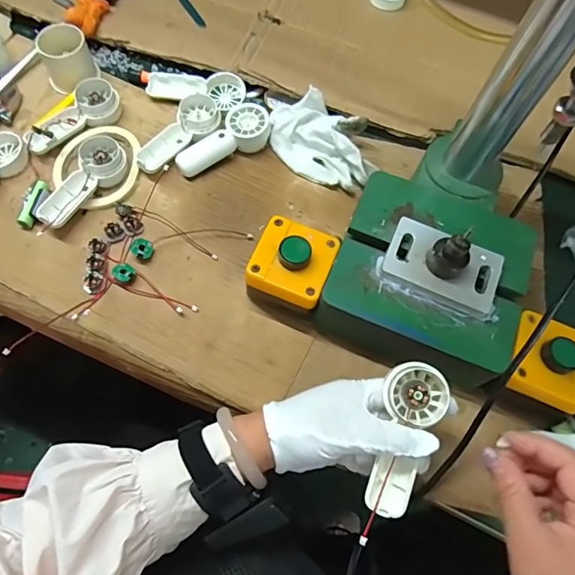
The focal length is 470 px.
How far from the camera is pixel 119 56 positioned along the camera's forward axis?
566 millimetres

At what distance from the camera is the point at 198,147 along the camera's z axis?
1.624 ft

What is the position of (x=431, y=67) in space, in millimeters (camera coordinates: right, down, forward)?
(172, -264, 574)

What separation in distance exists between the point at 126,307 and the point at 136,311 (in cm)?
1.1

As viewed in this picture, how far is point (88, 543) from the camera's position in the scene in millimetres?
310

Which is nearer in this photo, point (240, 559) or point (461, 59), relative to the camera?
point (240, 559)

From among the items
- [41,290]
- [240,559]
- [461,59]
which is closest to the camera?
[240,559]

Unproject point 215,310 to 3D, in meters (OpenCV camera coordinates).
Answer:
(-0.069, 0.022, 0.442)

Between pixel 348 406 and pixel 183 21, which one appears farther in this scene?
pixel 183 21

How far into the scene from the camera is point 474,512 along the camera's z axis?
38.6 cm

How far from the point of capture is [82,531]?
30.8 centimetres

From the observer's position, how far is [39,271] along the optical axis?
1.455 feet

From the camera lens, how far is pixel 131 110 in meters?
0.529

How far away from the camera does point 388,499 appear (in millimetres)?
342

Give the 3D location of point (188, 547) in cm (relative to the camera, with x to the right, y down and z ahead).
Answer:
(-8.3, 21.7, 38.1)

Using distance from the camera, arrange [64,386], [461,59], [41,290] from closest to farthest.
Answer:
[41,290], [461,59], [64,386]

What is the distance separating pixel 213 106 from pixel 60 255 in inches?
9.08

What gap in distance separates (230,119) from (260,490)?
0.371m

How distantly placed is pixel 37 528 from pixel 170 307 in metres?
0.204

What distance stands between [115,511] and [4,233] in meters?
0.295

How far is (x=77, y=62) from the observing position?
0.513 metres

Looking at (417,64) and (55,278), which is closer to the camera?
(55,278)

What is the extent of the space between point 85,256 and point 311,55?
1.185ft
